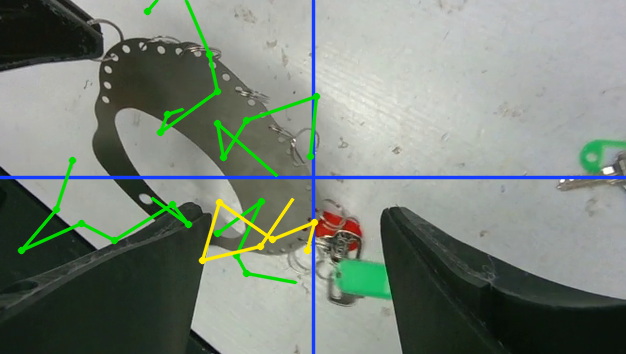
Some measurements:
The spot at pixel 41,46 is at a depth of 178 mm.
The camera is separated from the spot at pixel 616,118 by 254 mm.
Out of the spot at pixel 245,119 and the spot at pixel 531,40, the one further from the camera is the spot at pixel 531,40.
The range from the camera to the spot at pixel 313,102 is 299 mm.
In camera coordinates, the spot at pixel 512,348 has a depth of 62 mm.
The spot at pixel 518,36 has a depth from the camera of 269 mm.
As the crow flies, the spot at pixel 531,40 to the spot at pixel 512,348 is 261 mm.
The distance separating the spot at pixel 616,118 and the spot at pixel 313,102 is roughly 193 mm.
